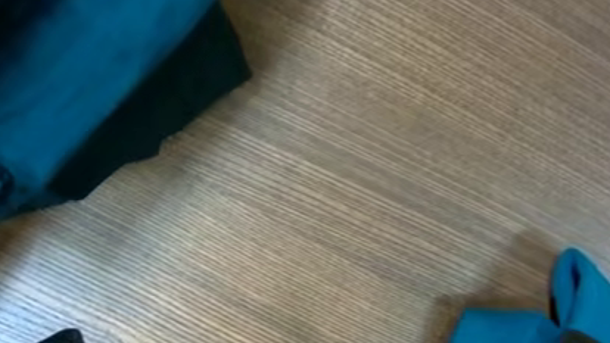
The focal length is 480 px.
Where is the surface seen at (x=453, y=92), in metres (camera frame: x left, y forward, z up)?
(-0.087, 0.278, 0.047)

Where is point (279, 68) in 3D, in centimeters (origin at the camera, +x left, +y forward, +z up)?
(1.4, 26.8, 5.7)

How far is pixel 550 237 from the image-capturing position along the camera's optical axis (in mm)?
282

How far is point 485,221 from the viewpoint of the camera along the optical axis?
0.278m

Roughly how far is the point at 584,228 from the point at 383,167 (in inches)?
5.22

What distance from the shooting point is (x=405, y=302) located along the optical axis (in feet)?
0.889

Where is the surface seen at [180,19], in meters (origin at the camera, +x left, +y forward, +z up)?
(0.045, 0.177, 0.055)

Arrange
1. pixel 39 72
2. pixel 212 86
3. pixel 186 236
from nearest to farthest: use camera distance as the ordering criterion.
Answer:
pixel 39 72, pixel 212 86, pixel 186 236

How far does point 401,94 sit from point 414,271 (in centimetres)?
10.2

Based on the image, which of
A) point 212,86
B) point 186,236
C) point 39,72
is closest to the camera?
point 39,72

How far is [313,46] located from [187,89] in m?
0.081

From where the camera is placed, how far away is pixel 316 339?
0.265 metres

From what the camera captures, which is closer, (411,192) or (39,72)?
(39,72)

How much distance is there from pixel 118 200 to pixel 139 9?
0.119 m

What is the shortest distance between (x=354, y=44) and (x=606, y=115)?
164 mm

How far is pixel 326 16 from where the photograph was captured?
0.892 feet

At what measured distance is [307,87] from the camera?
269 millimetres

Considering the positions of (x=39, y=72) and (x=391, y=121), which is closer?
(x=39, y=72)

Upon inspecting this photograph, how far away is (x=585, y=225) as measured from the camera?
0.285 m

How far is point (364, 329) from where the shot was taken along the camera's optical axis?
26.8 centimetres

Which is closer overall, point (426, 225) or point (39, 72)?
point (39, 72)

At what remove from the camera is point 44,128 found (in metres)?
0.166

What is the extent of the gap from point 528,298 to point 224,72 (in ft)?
0.714
